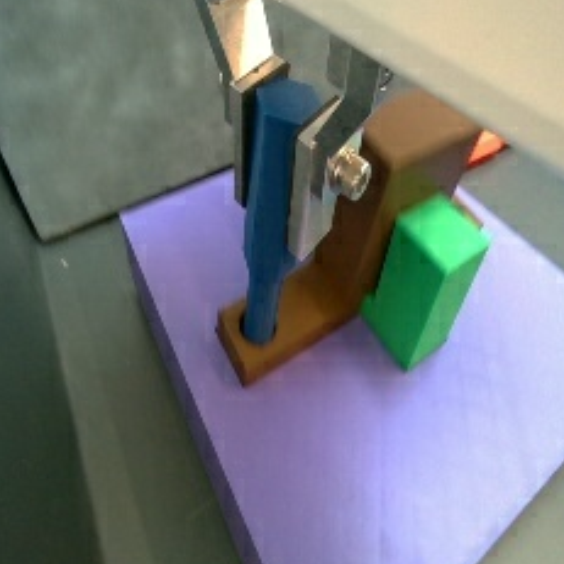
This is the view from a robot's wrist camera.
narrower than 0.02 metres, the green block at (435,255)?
no
